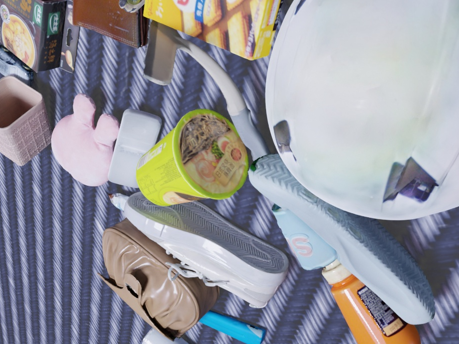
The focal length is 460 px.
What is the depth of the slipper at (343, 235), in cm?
49.6
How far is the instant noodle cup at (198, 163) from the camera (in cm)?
58.9
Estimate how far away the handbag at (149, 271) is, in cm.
72.5
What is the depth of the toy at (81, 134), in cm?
71.4
